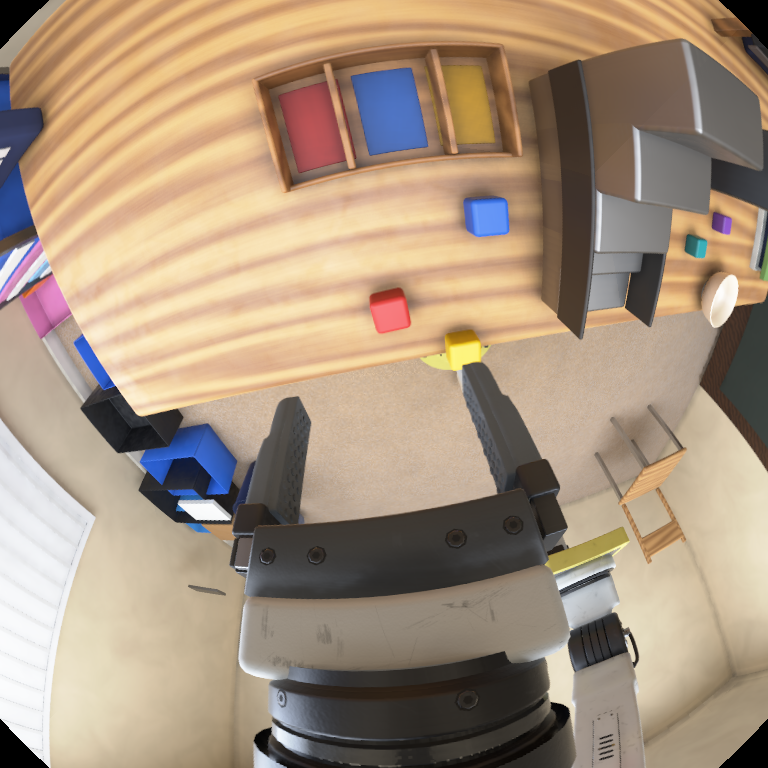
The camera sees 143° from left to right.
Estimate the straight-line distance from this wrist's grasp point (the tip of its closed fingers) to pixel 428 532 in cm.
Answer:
7.5

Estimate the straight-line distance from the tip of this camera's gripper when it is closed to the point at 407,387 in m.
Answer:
1.299

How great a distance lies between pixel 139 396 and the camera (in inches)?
16.83

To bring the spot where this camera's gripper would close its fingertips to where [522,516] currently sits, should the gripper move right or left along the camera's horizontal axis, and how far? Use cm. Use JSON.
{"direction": "right", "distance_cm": 3.2}

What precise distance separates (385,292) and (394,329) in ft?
0.146

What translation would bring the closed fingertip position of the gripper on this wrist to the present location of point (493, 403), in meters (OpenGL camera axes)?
(0.038, -0.002, 0.029)

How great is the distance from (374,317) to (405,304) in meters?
0.038

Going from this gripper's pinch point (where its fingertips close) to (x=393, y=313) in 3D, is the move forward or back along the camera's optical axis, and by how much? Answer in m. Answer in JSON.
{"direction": "forward", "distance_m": 0.206}

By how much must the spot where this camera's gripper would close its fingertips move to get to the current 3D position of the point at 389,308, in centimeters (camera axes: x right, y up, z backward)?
(0.7, 8.8, -20.1)

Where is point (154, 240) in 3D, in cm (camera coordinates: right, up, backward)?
(-28.7, 17.9, -27.9)

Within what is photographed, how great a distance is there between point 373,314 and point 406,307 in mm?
38

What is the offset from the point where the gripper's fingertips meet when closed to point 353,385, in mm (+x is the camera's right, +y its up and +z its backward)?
(-139, -2, -1268)

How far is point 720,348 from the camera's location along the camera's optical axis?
4.130ft

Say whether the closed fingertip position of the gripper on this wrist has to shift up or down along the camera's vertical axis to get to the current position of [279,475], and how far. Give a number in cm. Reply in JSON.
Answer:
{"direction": "down", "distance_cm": 2.6}

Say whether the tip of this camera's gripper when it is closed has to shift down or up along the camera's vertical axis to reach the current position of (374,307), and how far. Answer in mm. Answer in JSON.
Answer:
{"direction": "up", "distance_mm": 89}

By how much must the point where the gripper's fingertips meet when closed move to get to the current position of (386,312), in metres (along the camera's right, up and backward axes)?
(0.004, 0.084, -0.204)

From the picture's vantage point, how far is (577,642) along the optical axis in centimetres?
27.4

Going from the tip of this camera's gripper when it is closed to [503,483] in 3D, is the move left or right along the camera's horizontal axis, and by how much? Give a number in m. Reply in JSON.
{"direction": "right", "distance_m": 0.037}

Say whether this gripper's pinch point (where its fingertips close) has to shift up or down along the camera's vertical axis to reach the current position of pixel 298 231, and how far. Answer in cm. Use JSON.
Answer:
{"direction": "up", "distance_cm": 17.3}

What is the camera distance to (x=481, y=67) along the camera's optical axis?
184 millimetres
